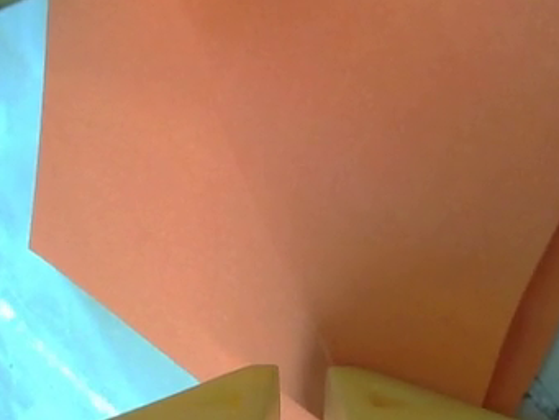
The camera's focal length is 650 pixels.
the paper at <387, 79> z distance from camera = 75 mm
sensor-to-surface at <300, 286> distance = 93 mm
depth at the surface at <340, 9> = 76 mm
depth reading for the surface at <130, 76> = 102 mm
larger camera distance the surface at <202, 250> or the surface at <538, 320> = the surface at <202, 250>
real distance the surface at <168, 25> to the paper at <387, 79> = 37 mm
